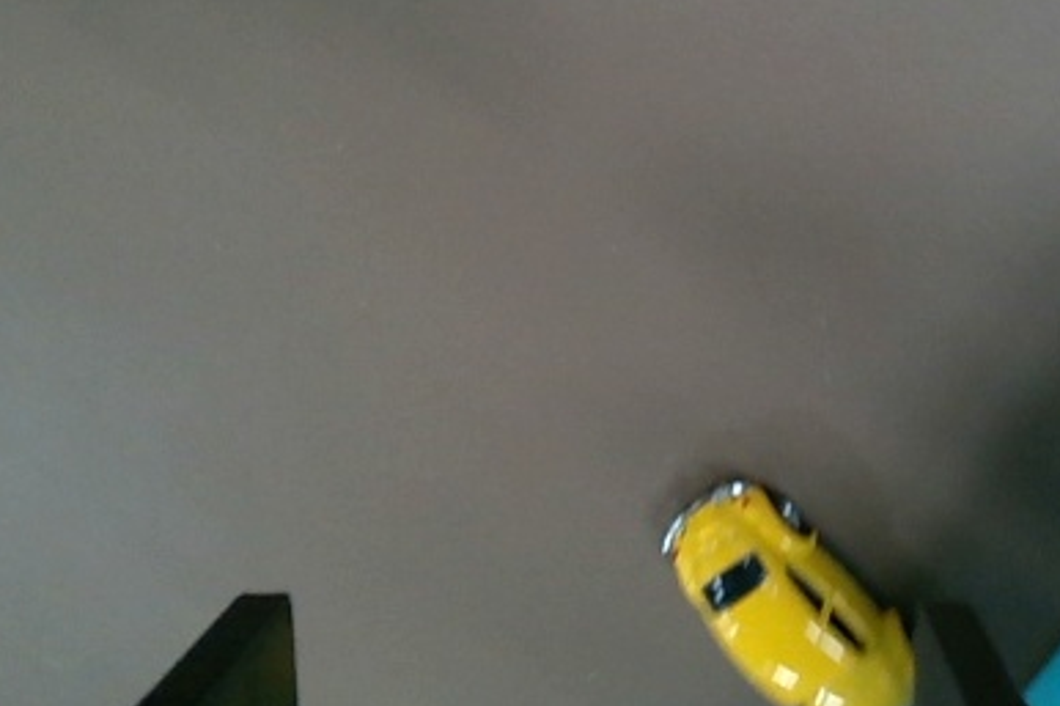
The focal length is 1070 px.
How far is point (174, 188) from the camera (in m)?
0.385
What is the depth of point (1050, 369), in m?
0.361
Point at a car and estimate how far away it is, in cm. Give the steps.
Location: (795, 605)
Edge pixels: (736, 668), (842, 564)
Apparent span = sqrt((842 - 736)**2 + (668 - 564)**2) = 148 px
Real span ~ 5.0 cm
Distance from the camera = focal length * real span / apparent span = 1070 * 5.0 / 148 = 36.1 cm
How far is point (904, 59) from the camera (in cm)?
33.5
